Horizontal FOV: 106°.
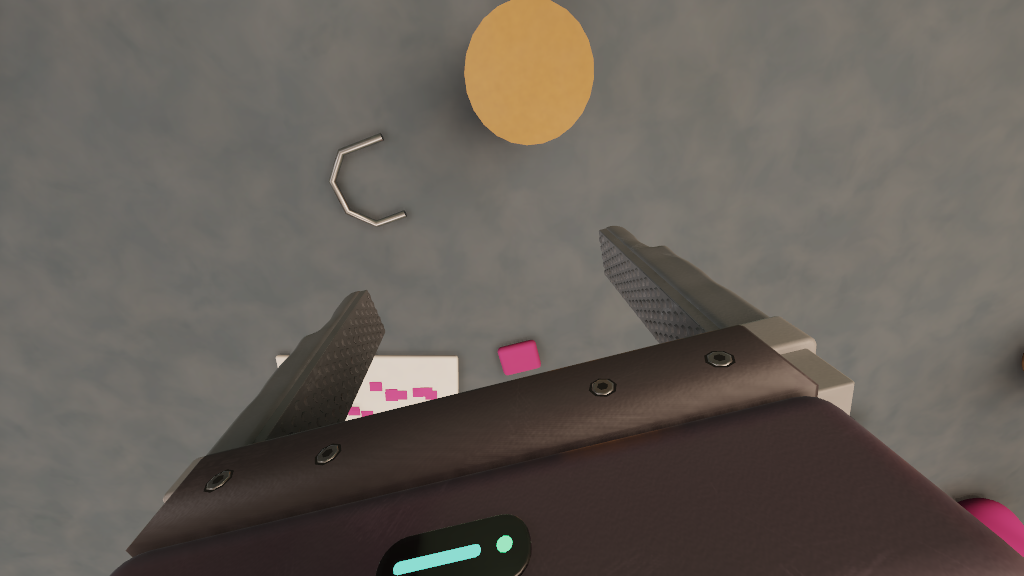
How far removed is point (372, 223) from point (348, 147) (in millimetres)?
70

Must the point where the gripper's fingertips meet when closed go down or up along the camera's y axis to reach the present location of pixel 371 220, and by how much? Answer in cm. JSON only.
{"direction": "up", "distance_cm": 6.2}

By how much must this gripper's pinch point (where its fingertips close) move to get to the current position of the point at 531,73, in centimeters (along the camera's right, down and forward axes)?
(2.3, -12.9, 5.2)

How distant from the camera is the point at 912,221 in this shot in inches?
16.51

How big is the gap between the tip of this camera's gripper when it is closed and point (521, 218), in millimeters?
215

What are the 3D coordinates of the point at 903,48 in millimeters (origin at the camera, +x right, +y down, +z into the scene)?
(355, -217, 351)

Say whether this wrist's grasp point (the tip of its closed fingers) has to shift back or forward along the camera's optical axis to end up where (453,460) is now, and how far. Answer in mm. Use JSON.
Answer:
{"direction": "back", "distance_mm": 124}

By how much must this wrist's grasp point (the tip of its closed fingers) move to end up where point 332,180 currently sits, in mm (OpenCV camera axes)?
(-154, -96, 171)

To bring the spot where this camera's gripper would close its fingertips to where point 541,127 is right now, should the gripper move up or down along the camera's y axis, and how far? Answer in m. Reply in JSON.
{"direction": "up", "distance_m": 0.101}

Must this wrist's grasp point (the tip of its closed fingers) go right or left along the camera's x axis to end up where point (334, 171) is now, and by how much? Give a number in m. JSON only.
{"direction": "left", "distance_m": 0.150}

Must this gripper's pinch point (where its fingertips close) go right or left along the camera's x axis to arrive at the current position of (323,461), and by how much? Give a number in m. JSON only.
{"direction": "left", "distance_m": 0.022}

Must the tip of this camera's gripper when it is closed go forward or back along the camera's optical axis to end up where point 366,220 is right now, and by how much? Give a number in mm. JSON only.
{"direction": "forward", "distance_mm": 187}

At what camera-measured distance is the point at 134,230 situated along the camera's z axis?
36.8cm

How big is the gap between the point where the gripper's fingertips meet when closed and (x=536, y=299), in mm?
243

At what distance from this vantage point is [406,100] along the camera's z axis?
1.116 ft

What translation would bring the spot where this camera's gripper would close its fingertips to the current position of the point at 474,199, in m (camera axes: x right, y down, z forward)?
(-0.025, -0.084, 0.193)

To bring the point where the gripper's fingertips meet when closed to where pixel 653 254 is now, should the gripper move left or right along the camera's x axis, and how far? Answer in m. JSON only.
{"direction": "right", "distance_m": 0.062}

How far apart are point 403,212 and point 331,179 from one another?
6.9cm

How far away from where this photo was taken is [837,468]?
0.148 feet
